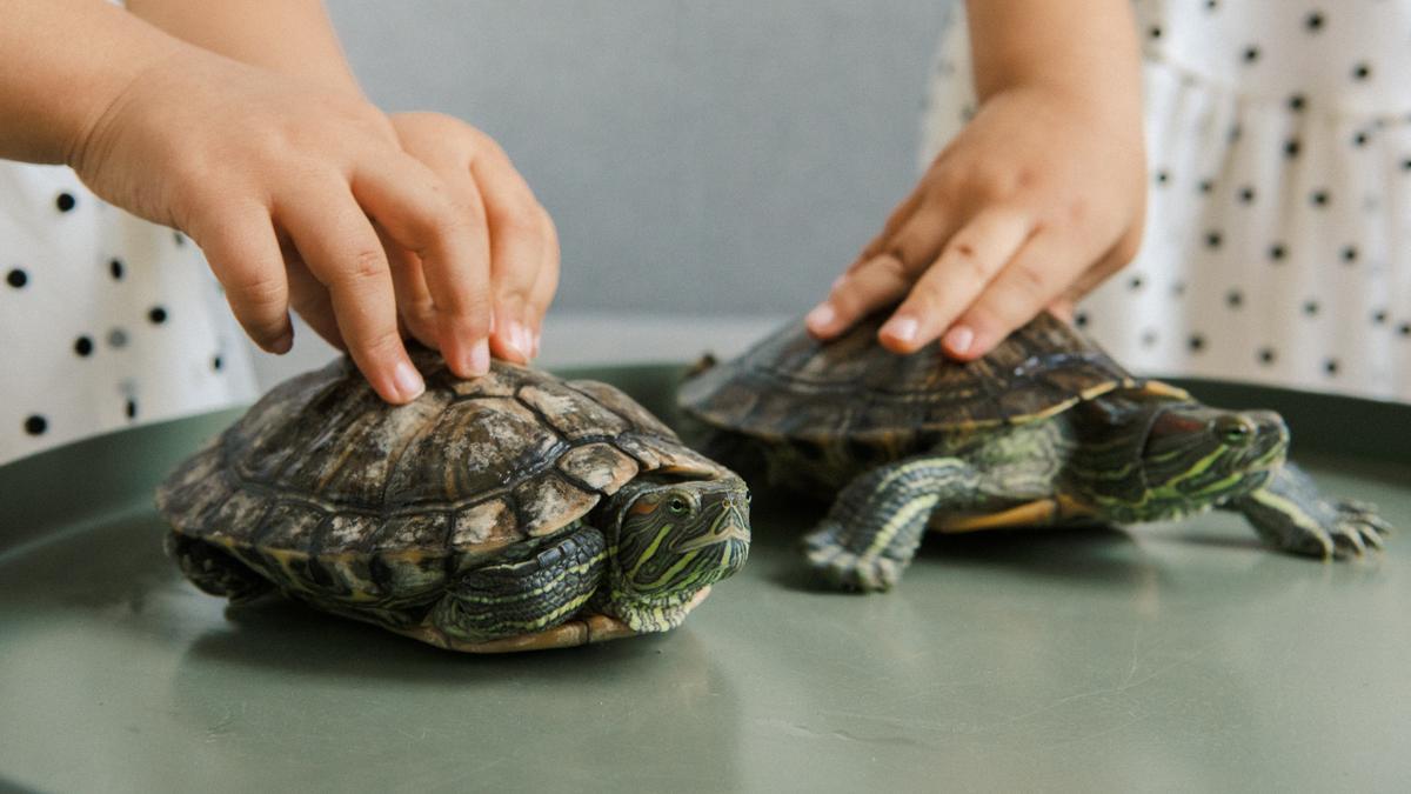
The z-distance from the camera to the turtle seen at (1000, 447) is 51 cm.
